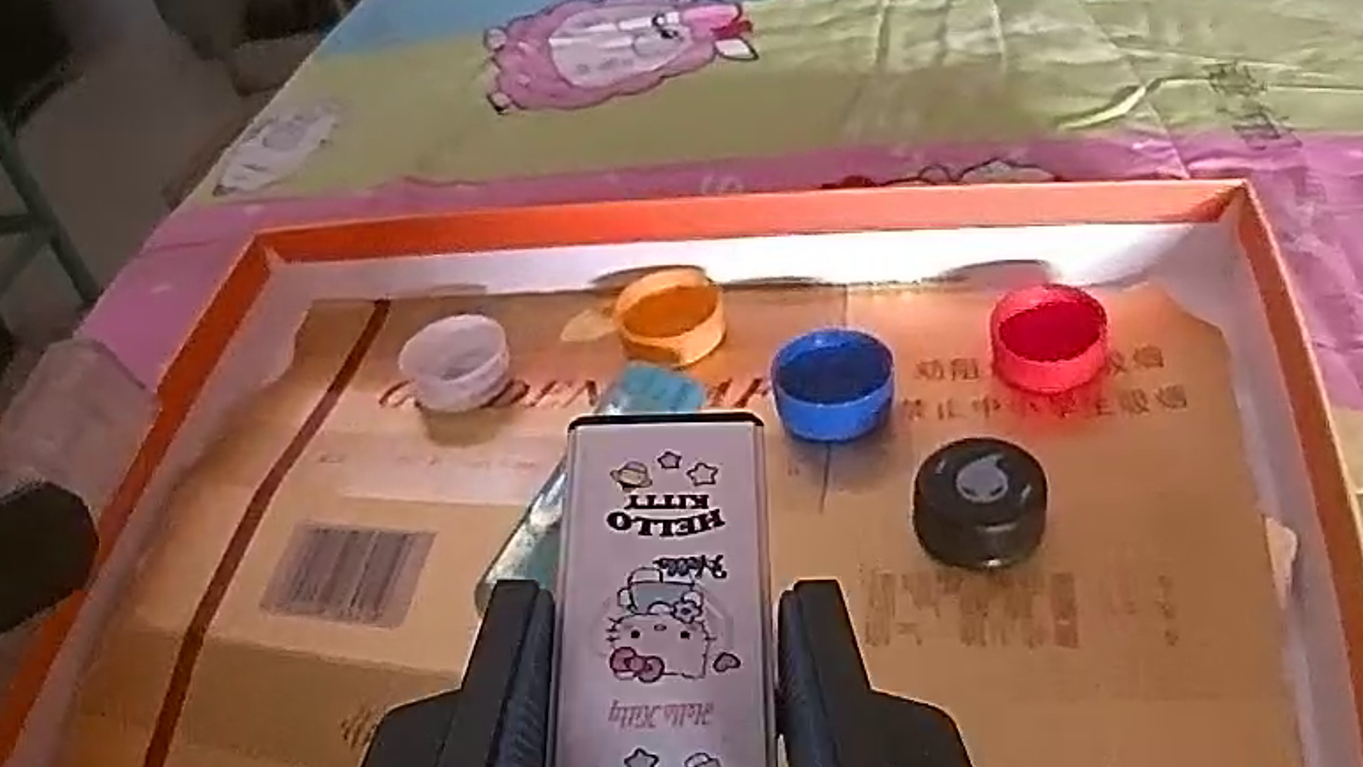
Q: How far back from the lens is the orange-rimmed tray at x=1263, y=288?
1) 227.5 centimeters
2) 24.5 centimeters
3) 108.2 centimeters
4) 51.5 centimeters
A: 2
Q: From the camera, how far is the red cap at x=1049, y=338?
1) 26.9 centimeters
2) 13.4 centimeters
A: 1
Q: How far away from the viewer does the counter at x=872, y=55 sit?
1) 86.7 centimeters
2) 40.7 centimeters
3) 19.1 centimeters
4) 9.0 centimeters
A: 2
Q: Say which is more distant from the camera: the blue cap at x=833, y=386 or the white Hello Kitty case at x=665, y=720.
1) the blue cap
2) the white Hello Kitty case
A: 1
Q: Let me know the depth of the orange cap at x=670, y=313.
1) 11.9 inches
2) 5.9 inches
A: 1
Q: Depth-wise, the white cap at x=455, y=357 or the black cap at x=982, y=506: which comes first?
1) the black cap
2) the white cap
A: 1
